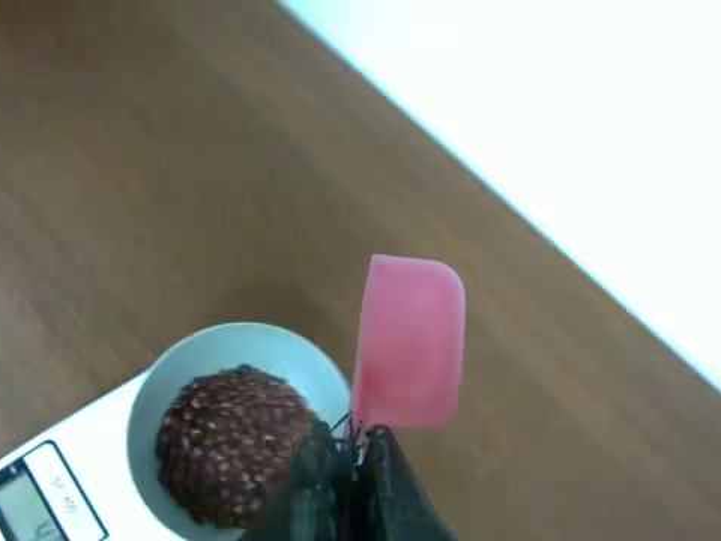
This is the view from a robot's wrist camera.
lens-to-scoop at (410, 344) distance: 4 inches
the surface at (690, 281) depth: 17 inches
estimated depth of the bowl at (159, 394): 11 inches
